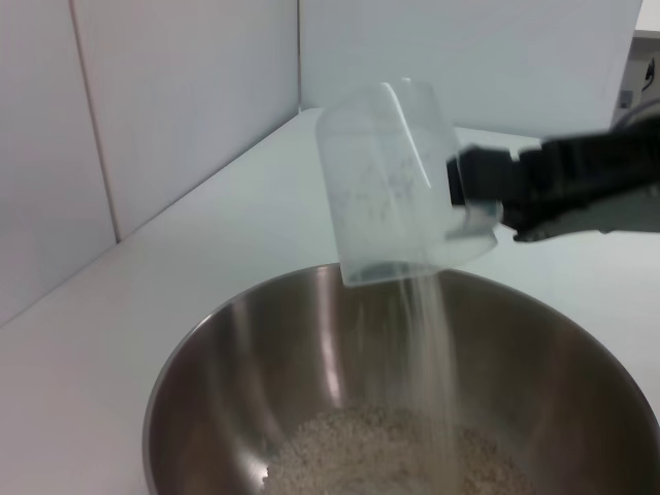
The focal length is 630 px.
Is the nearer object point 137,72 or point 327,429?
point 327,429

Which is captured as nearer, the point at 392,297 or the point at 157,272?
the point at 392,297

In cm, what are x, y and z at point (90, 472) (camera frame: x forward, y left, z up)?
(35.4, 13.0, -12.5)

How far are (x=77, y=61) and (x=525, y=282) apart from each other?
0.384m

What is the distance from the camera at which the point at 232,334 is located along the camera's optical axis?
0.328m

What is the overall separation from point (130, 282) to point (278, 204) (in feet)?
0.568

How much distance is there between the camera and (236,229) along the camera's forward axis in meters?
0.581

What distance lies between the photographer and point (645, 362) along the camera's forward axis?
428 millimetres

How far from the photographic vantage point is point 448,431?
0.369 meters

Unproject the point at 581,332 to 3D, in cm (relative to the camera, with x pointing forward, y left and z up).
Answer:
(32.4, -13.2, -4.2)

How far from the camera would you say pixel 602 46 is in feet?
2.285

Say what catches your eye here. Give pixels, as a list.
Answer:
- cup (392, 174)

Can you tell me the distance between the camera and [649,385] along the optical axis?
409 mm

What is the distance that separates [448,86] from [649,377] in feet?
1.529

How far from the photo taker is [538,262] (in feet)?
1.743

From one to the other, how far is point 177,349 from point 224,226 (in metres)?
0.305

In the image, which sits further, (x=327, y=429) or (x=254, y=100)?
(x=254, y=100)

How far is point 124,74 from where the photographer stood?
52.0cm
